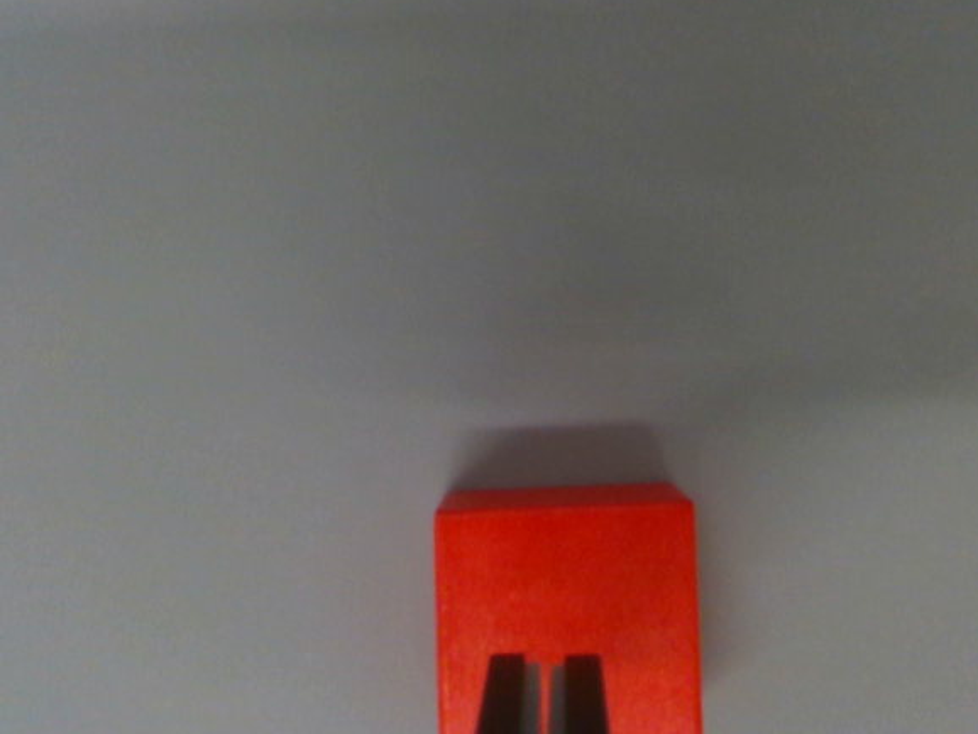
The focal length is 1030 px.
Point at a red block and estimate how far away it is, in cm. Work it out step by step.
Pixel: (550, 574)
Endpoints: (437, 615), (695, 608)
Size in the image = sqrt((695 - 437)**2 + (615 - 608)**2) = 258 px
Physical size ~ 4.3 cm
Depth = focal length * physical size / size in the image = 1030 * 4.3 / 258 = 17.2 cm
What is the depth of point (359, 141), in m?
0.19
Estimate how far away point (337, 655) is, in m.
0.19
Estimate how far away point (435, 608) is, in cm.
19.1
